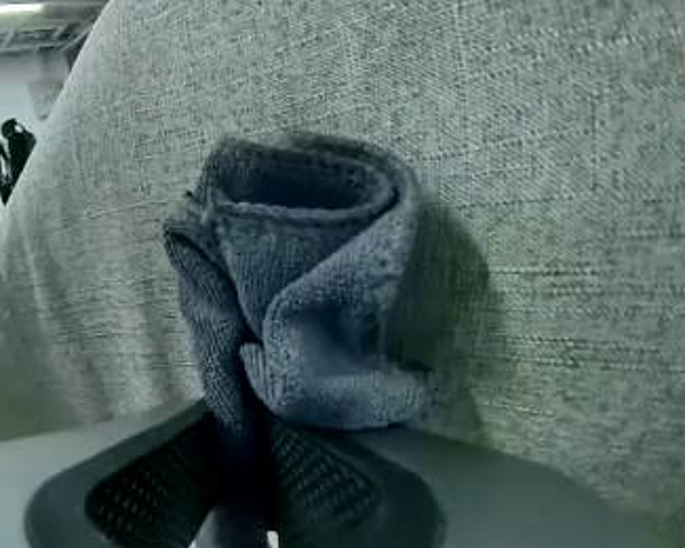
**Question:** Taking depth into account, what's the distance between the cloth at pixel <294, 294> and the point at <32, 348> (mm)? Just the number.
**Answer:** 141

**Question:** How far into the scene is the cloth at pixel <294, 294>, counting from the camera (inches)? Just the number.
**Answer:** 3.2

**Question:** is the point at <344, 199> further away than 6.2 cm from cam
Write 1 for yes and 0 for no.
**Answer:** 1

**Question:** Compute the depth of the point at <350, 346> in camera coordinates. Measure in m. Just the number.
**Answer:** 0.087

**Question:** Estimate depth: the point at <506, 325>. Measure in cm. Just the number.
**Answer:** 8.8

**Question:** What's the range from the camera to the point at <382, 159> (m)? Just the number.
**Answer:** 0.094

